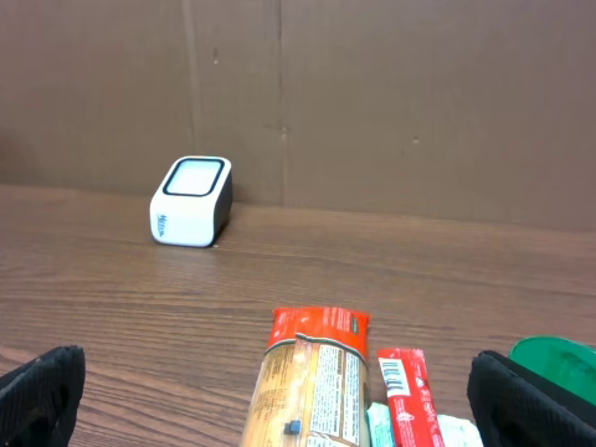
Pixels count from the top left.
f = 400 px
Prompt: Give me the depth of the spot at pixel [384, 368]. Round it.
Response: 28 cm.

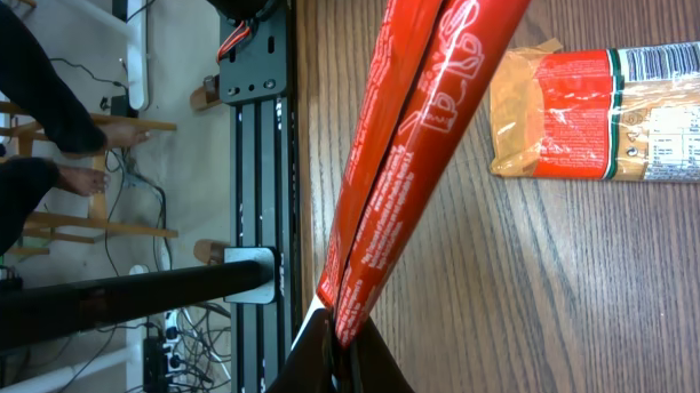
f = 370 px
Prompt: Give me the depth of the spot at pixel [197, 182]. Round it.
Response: 153 cm.

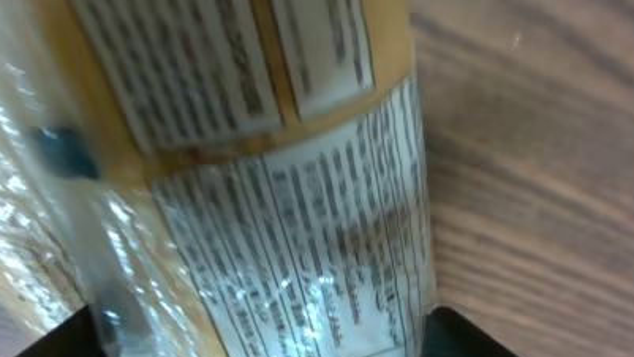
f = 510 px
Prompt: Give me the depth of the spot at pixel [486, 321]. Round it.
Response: 14 cm.

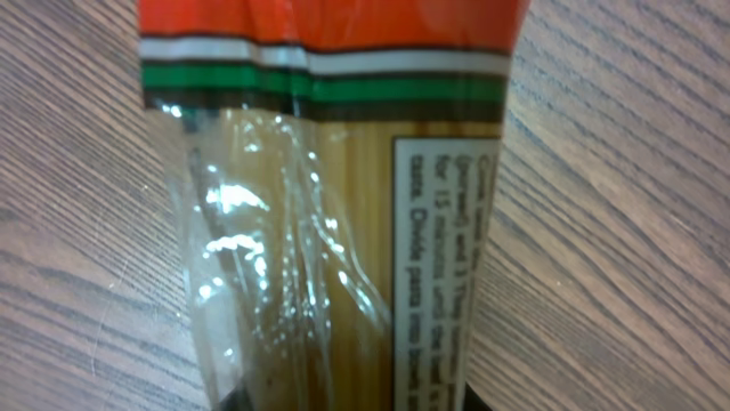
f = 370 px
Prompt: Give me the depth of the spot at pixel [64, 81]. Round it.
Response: 15 cm.

